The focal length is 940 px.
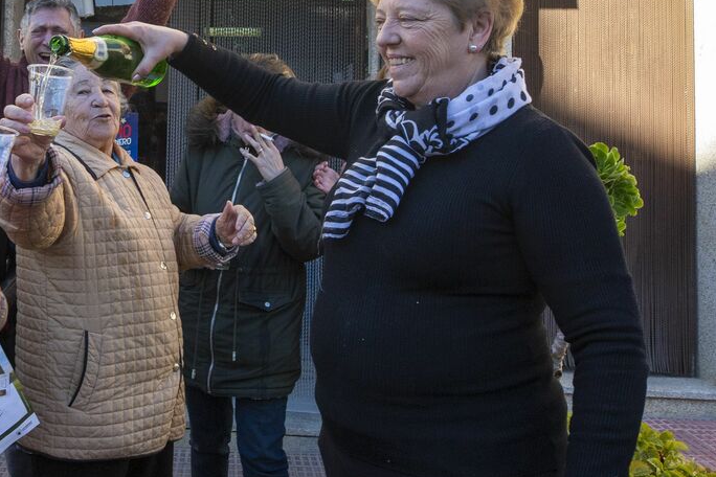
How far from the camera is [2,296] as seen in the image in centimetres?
233

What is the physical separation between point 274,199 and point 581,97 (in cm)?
332

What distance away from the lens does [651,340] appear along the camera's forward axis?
6.50 metres

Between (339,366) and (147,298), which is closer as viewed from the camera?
(339,366)

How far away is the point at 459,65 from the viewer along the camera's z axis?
2086mm

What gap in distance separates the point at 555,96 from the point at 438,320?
4.57 meters

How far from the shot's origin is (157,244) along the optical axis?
2741 mm

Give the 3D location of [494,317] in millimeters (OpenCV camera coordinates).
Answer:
(259, 151, 1965)

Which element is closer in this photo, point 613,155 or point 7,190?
point 7,190

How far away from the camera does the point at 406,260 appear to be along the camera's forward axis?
6.43ft

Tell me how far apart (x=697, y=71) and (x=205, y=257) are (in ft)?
14.2

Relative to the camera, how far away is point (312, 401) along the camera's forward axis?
237 inches

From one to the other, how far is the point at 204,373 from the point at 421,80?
1946 millimetres

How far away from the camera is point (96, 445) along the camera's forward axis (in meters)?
2.52

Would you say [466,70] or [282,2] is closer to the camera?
[466,70]

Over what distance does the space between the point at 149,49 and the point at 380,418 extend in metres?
1.12

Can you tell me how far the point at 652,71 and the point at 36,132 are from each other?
506 cm

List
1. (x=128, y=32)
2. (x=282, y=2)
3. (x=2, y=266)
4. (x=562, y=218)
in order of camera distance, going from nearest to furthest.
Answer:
1. (x=562, y=218)
2. (x=128, y=32)
3. (x=2, y=266)
4. (x=282, y=2)

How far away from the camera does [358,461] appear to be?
6.80 ft

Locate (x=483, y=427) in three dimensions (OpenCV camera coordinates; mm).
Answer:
(232, 364, 1963)

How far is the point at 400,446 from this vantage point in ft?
6.53

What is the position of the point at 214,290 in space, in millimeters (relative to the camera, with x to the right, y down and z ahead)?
(-581, 207, 3753)

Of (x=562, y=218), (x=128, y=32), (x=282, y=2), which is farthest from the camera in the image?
(x=282, y=2)
